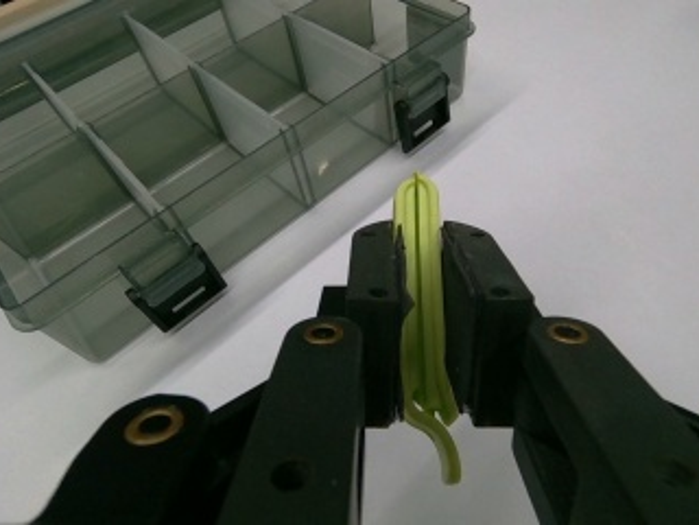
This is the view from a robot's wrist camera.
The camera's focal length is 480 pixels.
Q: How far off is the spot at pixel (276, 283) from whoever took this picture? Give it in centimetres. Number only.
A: 17.6
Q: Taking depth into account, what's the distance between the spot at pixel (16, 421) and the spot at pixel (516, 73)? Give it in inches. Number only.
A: 9.7
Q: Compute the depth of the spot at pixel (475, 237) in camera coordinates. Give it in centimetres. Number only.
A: 9.6
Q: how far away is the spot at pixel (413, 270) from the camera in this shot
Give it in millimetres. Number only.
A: 95
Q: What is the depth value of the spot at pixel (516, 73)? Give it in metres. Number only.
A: 0.227
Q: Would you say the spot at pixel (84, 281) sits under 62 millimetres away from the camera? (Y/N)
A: N
